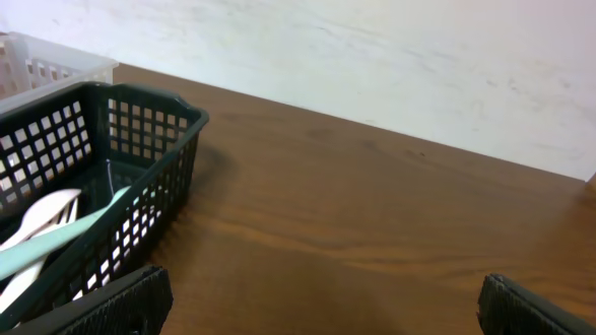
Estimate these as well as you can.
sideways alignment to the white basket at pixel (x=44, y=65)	31 centimeters to the left.
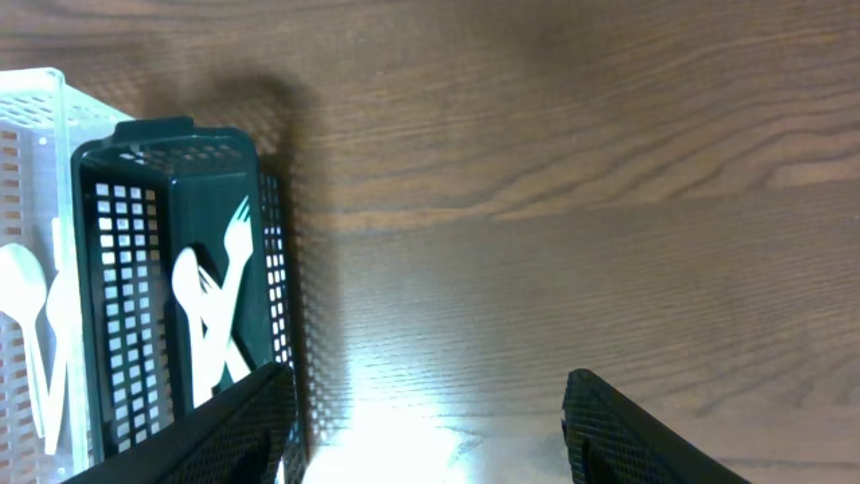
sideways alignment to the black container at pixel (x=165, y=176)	22 centimeters to the left.
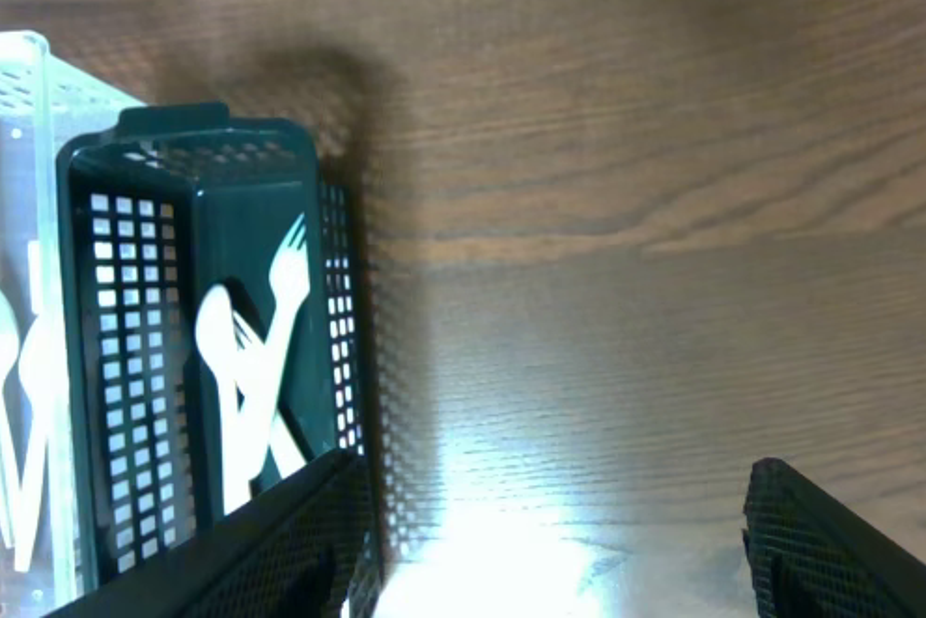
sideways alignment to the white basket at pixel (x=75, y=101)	24 centimeters to the left.
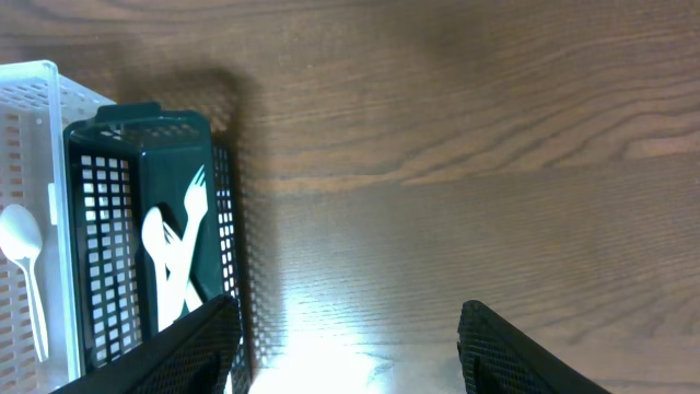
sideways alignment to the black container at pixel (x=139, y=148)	21 centimeters to the left.
